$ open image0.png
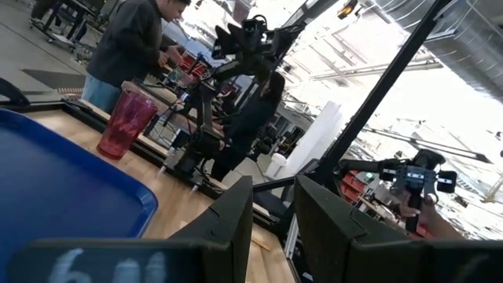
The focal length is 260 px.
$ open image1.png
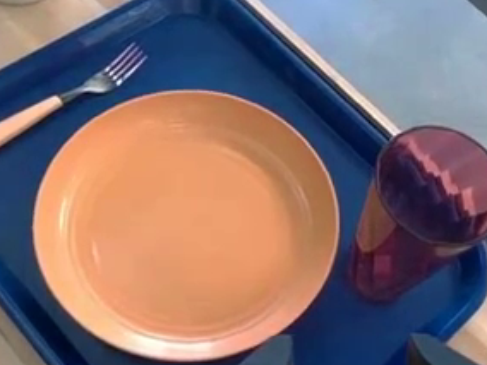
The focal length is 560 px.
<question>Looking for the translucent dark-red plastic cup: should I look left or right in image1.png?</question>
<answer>right</answer>
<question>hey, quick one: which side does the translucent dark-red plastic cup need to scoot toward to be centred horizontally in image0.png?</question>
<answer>right</answer>
